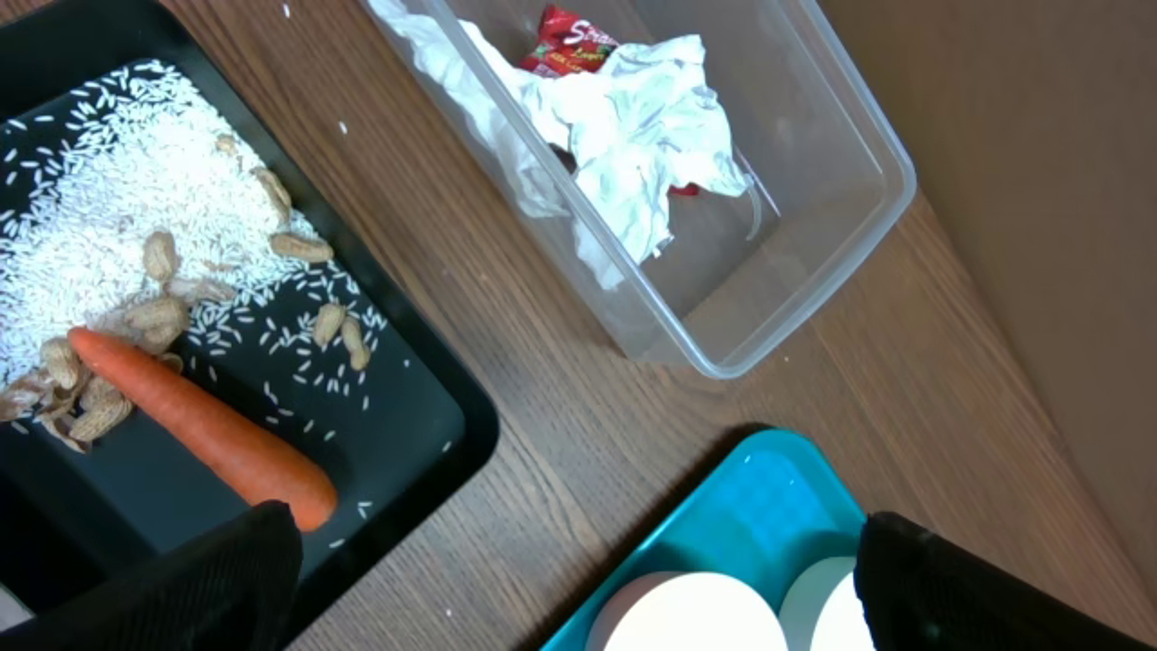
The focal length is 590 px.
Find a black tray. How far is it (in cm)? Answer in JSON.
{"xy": [102, 509], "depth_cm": 26.3}
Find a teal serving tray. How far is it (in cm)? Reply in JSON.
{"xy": [769, 518], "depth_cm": 39.4}
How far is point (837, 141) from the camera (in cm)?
35.0
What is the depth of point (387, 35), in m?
0.328
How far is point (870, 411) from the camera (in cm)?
43.6
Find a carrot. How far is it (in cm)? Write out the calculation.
Location: (266, 471)
Endpoints: (69, 341), (330, 514)
Span in pixels = sqrt((330 - 69)^2 + (514 - 341)^2) = 313 px
True span ≈ 13.6 cm
Depth = focal length * true span / span in pixels = 590 * 13.6 / 313 = 25.6 cm
